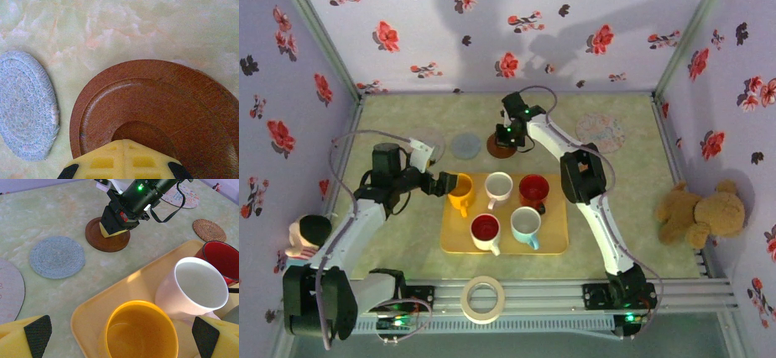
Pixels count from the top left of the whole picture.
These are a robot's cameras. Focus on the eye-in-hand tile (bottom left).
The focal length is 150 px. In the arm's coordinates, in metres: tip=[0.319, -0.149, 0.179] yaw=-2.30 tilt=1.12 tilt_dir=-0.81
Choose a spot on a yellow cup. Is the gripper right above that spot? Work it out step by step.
Yellow cup: at (141, 333)
Spot straight below the gripper: (110, 333)
Error right in the picture ≈ 0.058 m
Error up in the picture ≈ 0.017 m
Picture right, in the arm's axes = (cos(yaw), sin(yaw)) = (cos(-2.30), sin(-2.30)) = (-0.666, -0.746)
Picture up, in the arm's axes = (-sin(yaw), cos(yaw)) = (0.746, -0.666)
Move = error right × picture right + error up × picture up = 0.058 × (-0.666, -0.746) + 0.017 × (0.746, -0.666) = (-0.026, -0.055) m
New position = tip + move = (0.319, -0.149) + (-0.026, -0.055) = (0.293, -0.204) m
Distance to move = √((-0.026)² + (-0.055)²) = 0.061 m
Lined up (within 0.02 m)? 0.061 ≥ 0.02, so no
